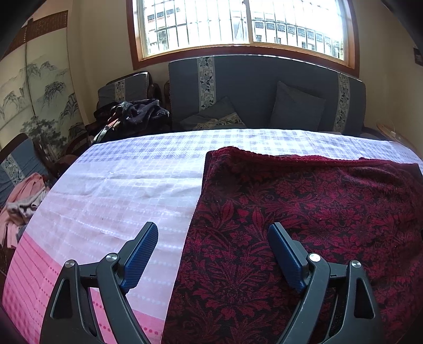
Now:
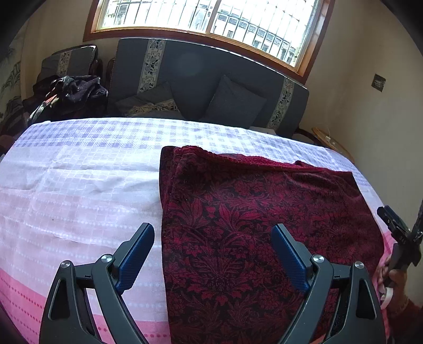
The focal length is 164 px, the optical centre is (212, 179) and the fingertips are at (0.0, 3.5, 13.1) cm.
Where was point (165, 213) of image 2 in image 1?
[194, 215]
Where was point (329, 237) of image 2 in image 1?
[391, 247]
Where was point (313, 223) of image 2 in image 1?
[373, 230]
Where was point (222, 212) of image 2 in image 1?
[256, 218]
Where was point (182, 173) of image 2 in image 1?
[214, 174]
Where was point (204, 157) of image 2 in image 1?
[240, 157]
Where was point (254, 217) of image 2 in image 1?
[292, 225]
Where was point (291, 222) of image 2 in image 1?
[342, 229]
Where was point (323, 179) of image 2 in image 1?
[386, 173]
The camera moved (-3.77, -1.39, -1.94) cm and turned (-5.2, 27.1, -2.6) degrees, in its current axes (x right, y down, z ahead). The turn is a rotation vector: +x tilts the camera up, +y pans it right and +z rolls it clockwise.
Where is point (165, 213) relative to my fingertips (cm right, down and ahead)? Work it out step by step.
Match in image 1: (194, 215)
Lens distortion: small
With the camera's turn undone = (194, 215) rotated by (5.2, -27.1, 2.6) degrees = (103, 202)
Shift in x = 103 - 165 = -62 px
Pixels from centre = 103 - 212 = -109 px
Depth = (focal length * move right - pixels from centre * move ahead) / shift = (164 * (-3.77) - (-109) * (-1.94)) / (-62) = (-618.28 - 211.46) / (-62) = -829.74 / (-62) = 13.4 cm
Right of the camera ~ -4.0 cm
Down from the camera ~ 2.9 cm
Offset = (right, down, depth) - fingertips = (-4.0, 2.9, 13.4) - (0.0, 3.5, 13.1) = (-4.0, -0.6, 0.3) cm
Between the fingers? maybe
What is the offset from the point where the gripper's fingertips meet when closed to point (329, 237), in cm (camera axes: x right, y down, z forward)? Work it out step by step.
Match in image 1: (391, 247)
Lens distortion: too large to triangulate
Estimated depth ~ 16.3 cm
Right of the camera ~ 15.1 cm
Down from the camera ~ 7.4 cm
Offset = (right, down, depth) - fingertips = (15.1, 7.4, 16.3) - (0.0, 3.5, 13.1) = (15.1, 3.9, 3.2) cm
Between the fingers? no
